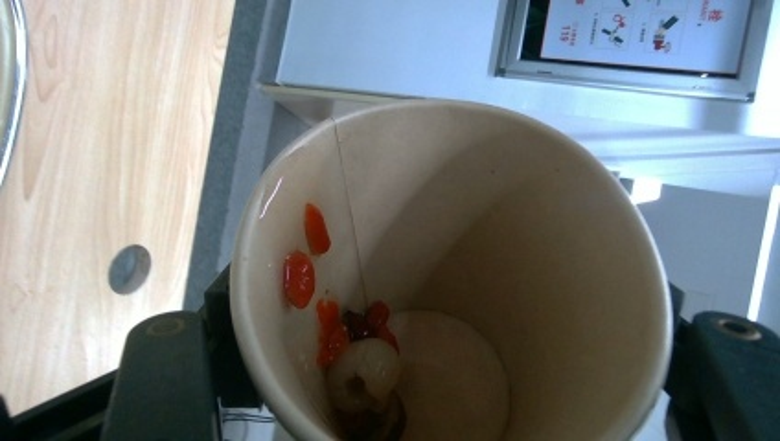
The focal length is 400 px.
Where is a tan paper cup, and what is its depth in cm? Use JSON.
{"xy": [488, 230], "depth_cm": 12.3}
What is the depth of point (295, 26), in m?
1.55
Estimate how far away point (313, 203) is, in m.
0.10
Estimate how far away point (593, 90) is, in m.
1.35
